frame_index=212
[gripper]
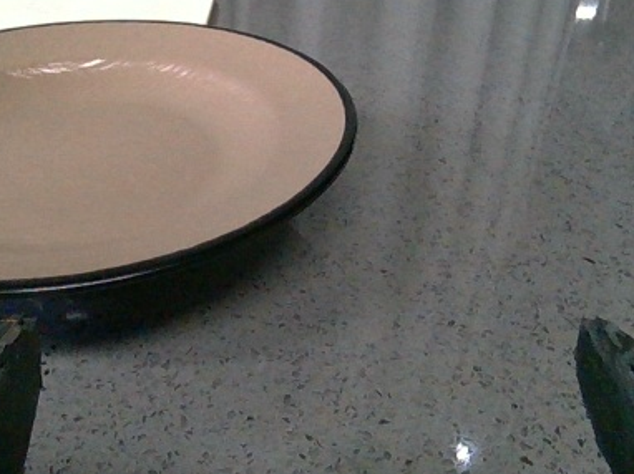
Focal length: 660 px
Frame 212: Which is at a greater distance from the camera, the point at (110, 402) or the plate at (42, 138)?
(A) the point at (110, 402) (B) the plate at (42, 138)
(B)
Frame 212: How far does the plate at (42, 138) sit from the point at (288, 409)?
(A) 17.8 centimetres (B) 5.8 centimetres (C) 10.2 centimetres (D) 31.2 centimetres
(A)
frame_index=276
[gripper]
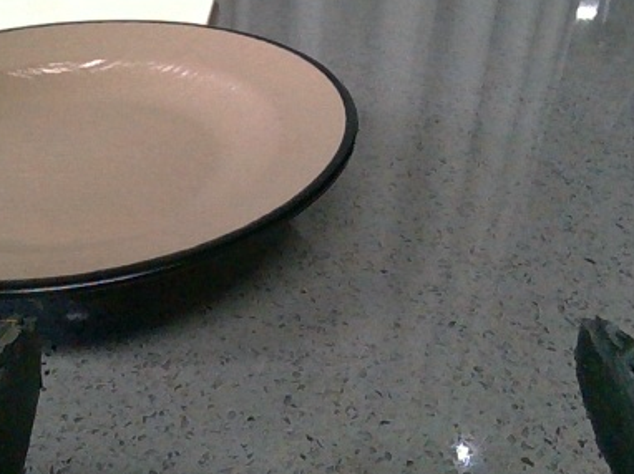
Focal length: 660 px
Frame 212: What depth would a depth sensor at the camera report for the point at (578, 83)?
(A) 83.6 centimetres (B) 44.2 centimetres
(B)
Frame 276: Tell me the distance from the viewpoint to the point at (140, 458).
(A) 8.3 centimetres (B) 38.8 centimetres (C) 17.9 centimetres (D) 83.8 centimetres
(C)
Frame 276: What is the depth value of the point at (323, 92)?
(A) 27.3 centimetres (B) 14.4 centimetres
(A)
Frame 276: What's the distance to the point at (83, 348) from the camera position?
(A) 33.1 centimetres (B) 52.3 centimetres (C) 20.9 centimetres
(C)
